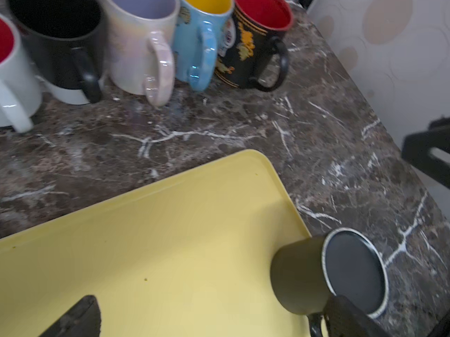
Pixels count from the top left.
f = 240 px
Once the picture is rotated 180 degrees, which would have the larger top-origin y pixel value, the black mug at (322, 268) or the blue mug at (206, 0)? The blue mug
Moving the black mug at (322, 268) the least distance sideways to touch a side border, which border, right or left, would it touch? Right
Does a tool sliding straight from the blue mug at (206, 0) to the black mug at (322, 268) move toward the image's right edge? Yes
